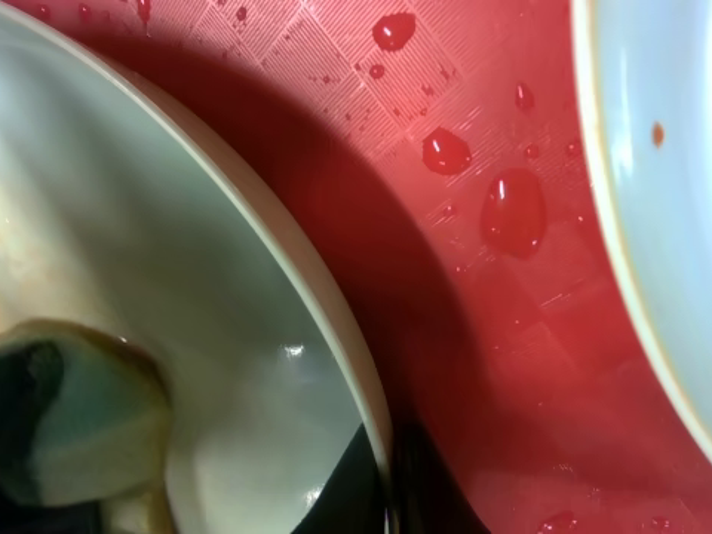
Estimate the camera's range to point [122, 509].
12.2 centimeters.

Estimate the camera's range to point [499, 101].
6.8 centimeters.

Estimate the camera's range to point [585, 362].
7.6 centimeters.

